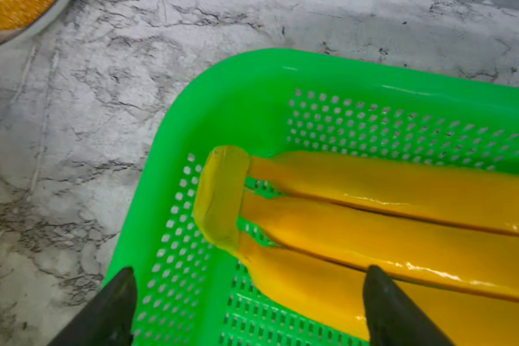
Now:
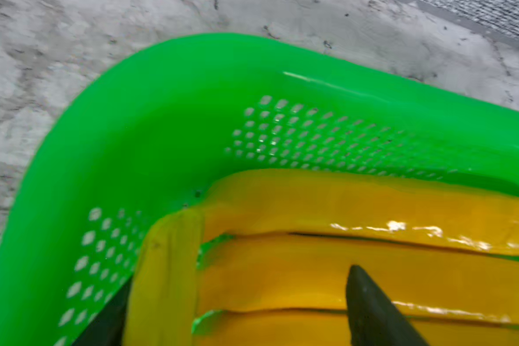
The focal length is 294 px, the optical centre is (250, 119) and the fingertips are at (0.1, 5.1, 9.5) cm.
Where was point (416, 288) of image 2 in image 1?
[443, 259]
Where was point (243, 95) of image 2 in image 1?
[282, 89]
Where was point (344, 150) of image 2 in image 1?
[380, 135]
